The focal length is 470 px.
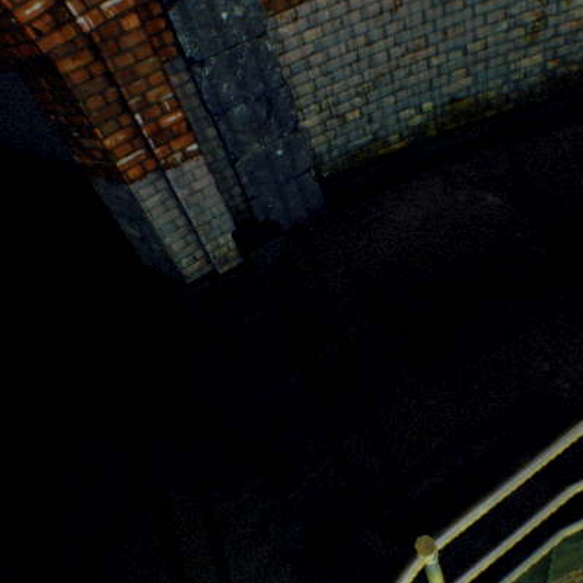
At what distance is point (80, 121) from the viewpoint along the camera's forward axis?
3.81m

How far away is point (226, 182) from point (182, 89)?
82cm

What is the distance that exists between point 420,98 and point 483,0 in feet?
2.84

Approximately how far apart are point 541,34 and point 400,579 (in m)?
4.64

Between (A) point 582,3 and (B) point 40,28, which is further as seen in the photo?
(A) point 582,3

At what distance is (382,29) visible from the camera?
13.3 feet

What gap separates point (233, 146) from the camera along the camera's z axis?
13.1 ft

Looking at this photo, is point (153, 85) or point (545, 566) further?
point (153, 85)

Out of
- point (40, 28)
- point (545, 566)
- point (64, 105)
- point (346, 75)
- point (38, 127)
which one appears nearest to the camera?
point (545, 566)

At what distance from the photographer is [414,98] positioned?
4436 millimetres

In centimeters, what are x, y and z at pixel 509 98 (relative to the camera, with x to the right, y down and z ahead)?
(211, -184, 452)

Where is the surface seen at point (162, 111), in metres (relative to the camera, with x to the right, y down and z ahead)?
(-0.97, -1.36, 3.73)

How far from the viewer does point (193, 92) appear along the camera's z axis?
3.87 m

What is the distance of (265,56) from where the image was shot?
3750 millimetres

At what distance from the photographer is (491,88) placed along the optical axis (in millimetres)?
4460

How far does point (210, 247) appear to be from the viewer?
442cm

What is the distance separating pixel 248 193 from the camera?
4246 mm

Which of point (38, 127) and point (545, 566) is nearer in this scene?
point (545, 566)

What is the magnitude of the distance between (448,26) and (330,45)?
3.46 ft

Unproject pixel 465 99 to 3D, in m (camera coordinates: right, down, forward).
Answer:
(1.67, -1.81, 4.51)

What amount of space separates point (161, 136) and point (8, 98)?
4883 millimetres

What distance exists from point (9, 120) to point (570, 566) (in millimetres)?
9377

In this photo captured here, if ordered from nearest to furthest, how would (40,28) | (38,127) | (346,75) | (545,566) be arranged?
1. (545,566)
2. (40,28)
3. (346,75)
4. (38,127)
